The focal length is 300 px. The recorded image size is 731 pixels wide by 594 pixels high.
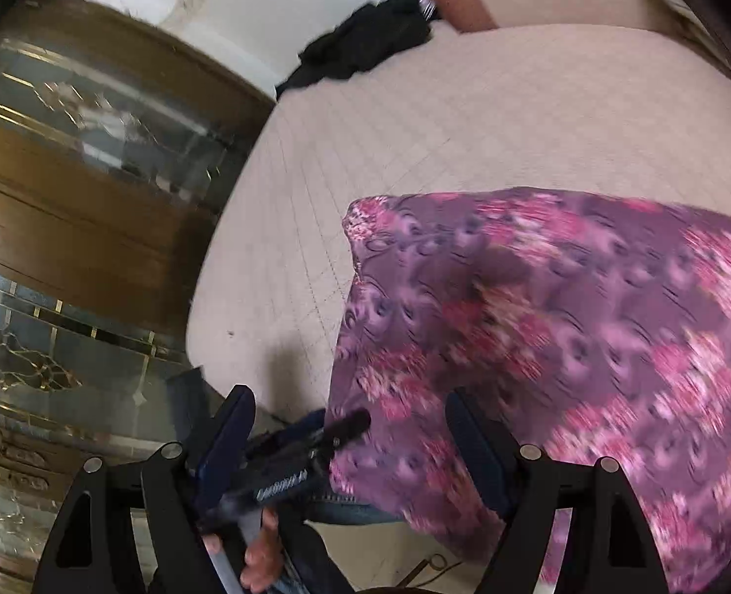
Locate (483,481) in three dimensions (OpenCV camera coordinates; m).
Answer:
(0.038, 0.057, 0.076)

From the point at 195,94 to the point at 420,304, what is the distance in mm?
1144

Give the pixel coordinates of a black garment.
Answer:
(366, 42)

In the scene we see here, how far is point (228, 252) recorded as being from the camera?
0.547m

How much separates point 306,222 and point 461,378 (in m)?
0.296

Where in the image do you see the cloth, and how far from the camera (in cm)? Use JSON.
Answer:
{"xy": [553, 337], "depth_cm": 17.8}

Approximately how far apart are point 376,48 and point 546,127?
0.372m

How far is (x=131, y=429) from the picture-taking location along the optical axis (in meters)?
0.833

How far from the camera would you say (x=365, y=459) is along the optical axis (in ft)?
0.777

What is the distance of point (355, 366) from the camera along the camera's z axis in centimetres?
26.8

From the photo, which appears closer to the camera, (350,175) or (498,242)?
(498,242)

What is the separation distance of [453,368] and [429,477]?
0.088m

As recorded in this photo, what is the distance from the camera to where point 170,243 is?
2.847ft

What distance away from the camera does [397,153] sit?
0.349m

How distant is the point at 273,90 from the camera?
3.229 feet

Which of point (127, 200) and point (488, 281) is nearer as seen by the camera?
point (488, 281)

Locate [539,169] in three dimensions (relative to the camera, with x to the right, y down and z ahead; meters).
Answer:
(0.163, -0.119, 0.228)

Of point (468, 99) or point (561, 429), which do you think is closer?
point (561, 429)

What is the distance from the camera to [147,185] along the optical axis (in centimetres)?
76.3
